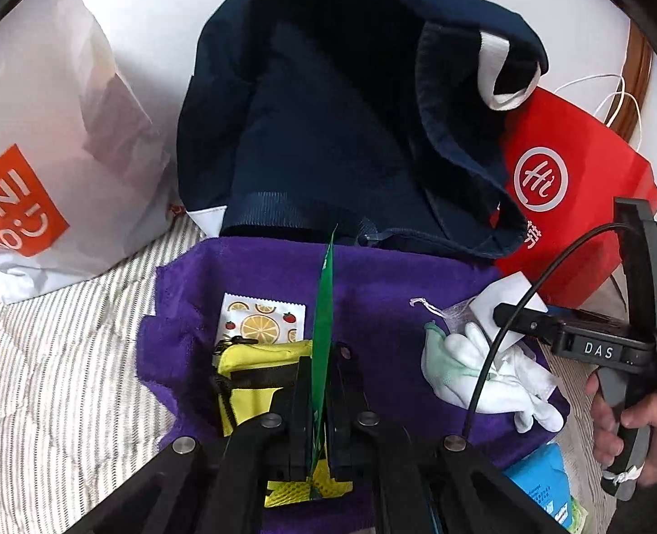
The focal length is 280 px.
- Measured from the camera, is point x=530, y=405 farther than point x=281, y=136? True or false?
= false
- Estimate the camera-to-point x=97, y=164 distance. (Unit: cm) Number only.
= 13.0
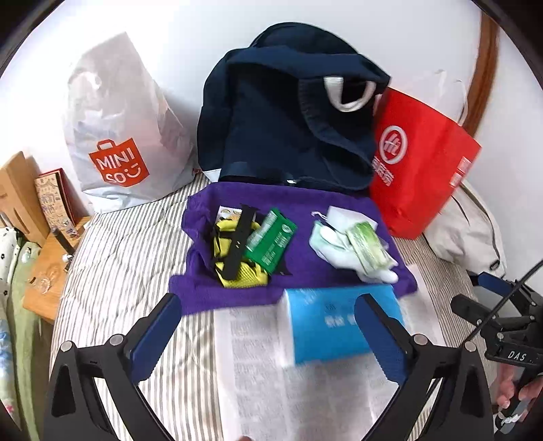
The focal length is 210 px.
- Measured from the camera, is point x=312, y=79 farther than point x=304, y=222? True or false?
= false
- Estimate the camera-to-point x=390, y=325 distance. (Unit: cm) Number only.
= 7.5
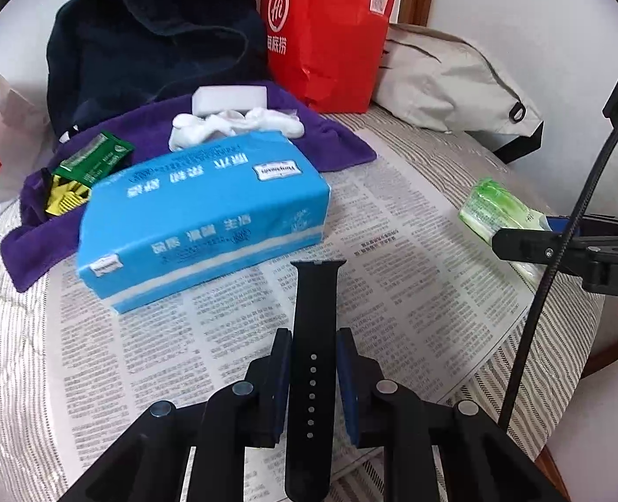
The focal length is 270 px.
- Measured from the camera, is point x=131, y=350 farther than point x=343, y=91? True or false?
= false
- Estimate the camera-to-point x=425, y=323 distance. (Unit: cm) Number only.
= 15.9
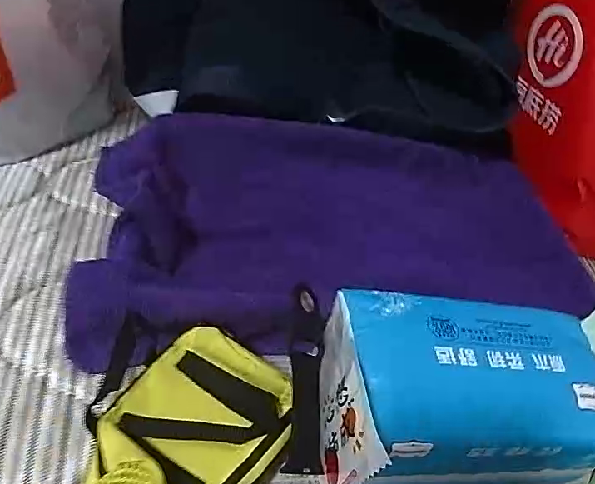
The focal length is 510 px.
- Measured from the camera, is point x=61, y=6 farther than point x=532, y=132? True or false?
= false
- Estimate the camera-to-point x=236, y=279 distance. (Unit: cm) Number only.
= 31.1
